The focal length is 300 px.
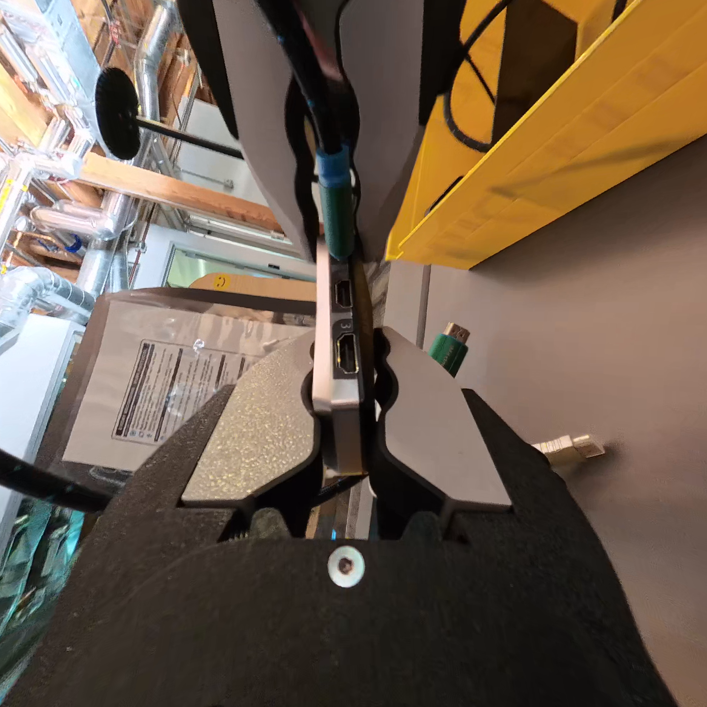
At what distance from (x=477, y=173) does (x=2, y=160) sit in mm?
3544

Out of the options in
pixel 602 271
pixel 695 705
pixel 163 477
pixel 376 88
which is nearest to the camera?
pixel 163 477

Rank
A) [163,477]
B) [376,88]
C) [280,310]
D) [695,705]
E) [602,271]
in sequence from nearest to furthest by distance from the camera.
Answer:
1. [163,477]
2. [376,88]
3. [695,705]
4. [602,271]
5. [280,310]

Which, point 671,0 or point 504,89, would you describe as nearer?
point 671,0

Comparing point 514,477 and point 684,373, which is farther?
point 684,373

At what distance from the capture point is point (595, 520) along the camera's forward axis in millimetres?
187

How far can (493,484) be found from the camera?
0.219 feet

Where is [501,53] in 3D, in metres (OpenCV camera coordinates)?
(0.118, -0.238, 0.243)

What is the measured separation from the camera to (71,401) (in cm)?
37.9

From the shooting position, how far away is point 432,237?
0.975ft

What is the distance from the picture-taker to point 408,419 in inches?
3.25

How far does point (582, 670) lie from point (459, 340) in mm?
149

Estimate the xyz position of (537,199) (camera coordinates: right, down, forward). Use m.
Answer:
(0.140, -0.117, 0.233)

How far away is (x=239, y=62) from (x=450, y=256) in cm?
27.4

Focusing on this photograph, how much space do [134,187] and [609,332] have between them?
344.5 cm

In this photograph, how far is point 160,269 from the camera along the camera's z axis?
3.751 m

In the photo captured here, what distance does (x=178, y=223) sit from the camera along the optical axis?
4086mm

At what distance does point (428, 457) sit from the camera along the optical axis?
0.072m

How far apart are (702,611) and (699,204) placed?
0.670 feet

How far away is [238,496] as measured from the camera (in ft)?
0.206

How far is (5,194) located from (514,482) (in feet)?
10.989

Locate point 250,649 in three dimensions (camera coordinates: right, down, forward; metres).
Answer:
(-0.014, 0.040, 0.041)

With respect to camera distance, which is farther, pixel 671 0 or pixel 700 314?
pixel 700 314
